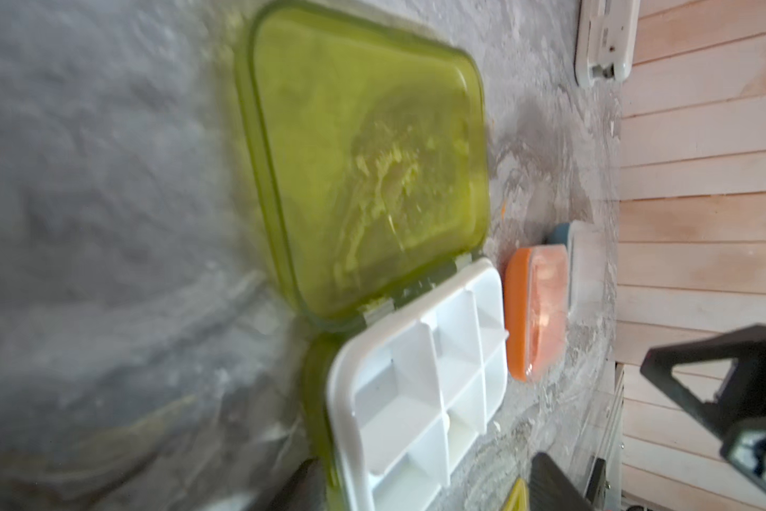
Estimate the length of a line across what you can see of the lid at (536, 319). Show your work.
Actual size ≈ 6.8 cm
Opposite edges: (536, 246), (536, 378)
Apparent size = 378 − 246 = 132 px
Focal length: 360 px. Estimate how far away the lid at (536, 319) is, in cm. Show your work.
Depth = focal length × actual size ÷ apparent size = 360 × 6.8 ÷ 132 = 18.5 cm
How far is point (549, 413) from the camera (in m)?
0.286
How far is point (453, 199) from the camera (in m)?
0.147
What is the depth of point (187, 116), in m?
0.070
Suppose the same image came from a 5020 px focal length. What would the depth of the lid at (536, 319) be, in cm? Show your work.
Depth = focal length × actual size ÷ apparent size = 5020 × 6.8 ÷ 132 = 258.6 cm
